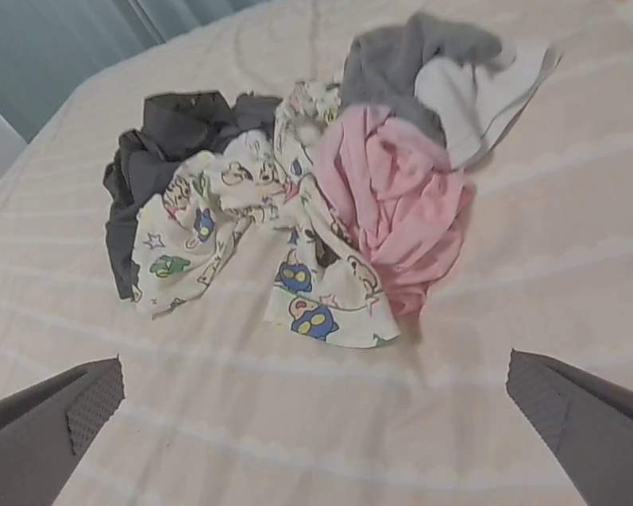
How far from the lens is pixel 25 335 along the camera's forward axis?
0.60m

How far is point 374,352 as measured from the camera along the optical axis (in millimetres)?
353

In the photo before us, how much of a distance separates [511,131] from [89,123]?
124.0cm

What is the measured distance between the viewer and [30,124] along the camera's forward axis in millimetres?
2356

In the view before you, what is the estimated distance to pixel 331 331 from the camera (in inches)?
14.95

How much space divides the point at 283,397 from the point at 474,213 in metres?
0.23

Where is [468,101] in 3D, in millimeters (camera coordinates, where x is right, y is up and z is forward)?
(129, 123, 318)

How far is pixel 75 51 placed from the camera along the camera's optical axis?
177.7 centimetres

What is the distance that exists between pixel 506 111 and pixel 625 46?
0.436 ft

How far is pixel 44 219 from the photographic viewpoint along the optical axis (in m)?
0.84

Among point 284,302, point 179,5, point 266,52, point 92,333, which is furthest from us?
point 179,5

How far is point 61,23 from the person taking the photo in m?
1.63

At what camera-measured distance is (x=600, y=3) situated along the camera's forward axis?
33.1 centimetres

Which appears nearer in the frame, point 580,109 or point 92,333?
point 580,109

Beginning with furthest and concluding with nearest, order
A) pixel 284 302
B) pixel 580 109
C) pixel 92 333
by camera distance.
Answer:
pixel 92 333
pixel 284 302
pixel 580 109

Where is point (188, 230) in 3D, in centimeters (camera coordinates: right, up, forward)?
(-16.2, 2.5, 51.0)

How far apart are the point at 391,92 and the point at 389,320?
0.708ft

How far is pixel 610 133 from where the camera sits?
27.7 cm

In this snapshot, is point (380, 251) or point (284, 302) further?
point (284, 302)

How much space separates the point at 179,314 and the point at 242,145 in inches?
8.79

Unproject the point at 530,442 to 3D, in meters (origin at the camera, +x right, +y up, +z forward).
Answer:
(0.144, -0.135, 0.261)

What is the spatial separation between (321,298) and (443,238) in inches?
5.30

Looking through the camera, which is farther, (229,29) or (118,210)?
(229,29)
